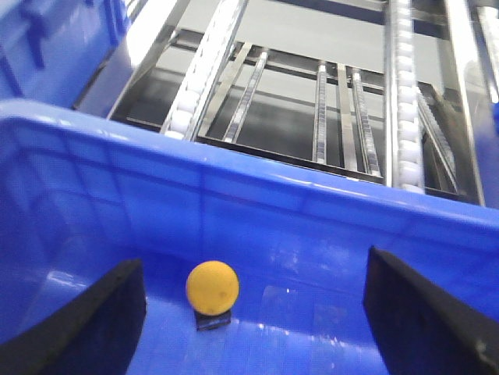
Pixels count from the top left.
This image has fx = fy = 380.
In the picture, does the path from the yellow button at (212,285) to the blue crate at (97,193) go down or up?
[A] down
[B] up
B
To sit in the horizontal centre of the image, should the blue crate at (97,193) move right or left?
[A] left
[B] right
B
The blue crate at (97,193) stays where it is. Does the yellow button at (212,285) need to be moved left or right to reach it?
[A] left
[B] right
A
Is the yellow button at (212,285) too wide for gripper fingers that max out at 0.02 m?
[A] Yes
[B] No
A
